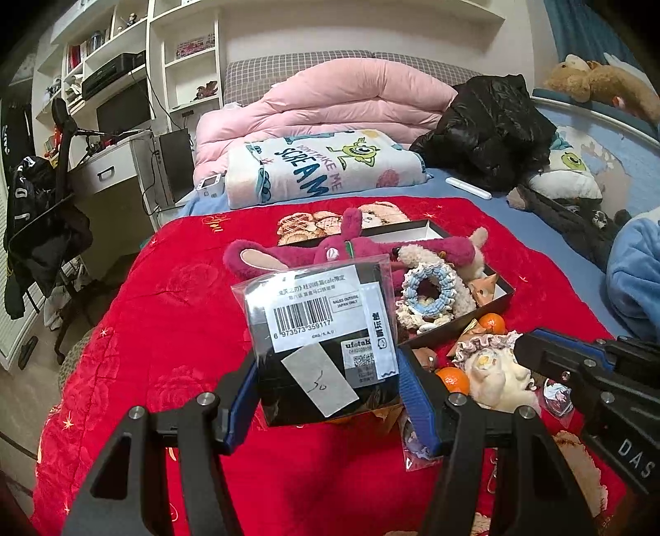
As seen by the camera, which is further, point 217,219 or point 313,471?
point 217,219

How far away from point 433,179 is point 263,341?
33.14 inches

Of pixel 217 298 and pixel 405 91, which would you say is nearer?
pixel 217 298

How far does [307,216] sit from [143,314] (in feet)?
1.24

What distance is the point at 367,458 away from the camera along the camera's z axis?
0.565 feet

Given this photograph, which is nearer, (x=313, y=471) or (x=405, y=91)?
(x=313, y=471)

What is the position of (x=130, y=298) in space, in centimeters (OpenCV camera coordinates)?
(-34.4, 2.7, 33.2)

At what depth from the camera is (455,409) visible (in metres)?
0.07

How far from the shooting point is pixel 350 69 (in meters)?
0.74

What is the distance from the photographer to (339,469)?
0.542ft

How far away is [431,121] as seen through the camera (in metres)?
0.84

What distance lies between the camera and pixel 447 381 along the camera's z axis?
0.651 ft

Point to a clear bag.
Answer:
(319, 330)

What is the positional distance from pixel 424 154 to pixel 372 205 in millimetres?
461

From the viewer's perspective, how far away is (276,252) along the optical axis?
0.33m

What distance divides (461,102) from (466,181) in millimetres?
314

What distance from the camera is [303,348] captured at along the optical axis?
0.10 metres

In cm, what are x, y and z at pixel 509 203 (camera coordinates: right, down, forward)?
(56.9, -25.3, 63.0)
